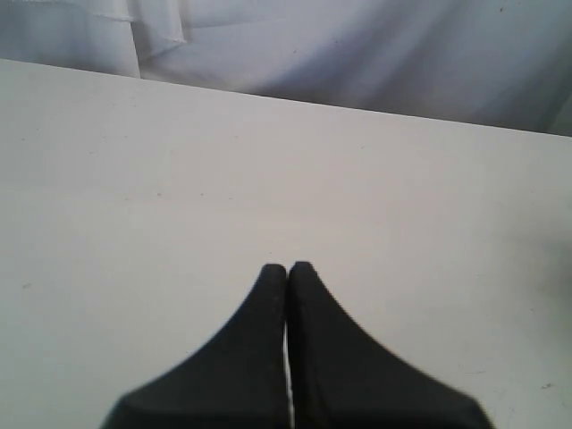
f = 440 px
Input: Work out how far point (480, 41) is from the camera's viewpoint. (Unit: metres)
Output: Looks like 0.803 m.
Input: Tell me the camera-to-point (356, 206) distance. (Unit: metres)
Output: The camera is 0.465 m from point (356, 206).
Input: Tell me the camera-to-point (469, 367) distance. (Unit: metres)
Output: Its depth is about 0.315 m.
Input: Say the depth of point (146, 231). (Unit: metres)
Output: I'd say 0.404 m.
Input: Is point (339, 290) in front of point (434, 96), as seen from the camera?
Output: Yes.
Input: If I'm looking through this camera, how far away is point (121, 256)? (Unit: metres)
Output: Roughly 0.374 m.
